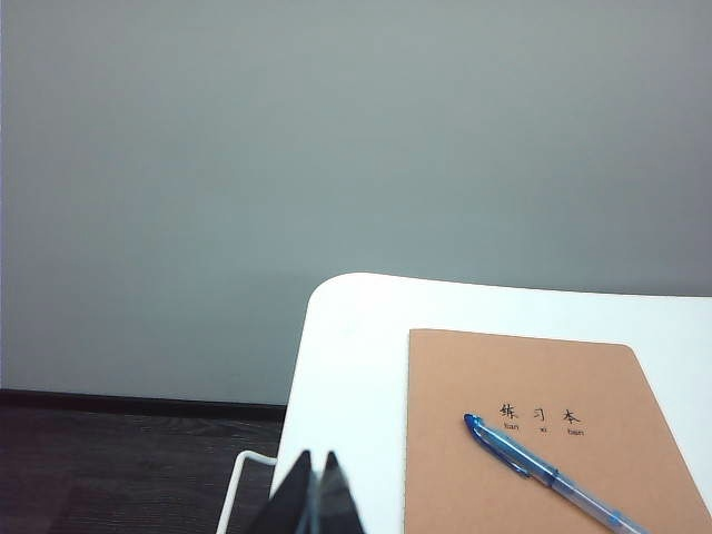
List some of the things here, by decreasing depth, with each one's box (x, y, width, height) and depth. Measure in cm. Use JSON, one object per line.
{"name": "brown notebook", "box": [405, 330, 307, 204], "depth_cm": 36.0}
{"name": "blue pen", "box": [464, 414, 185, 120], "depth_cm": 32.7}

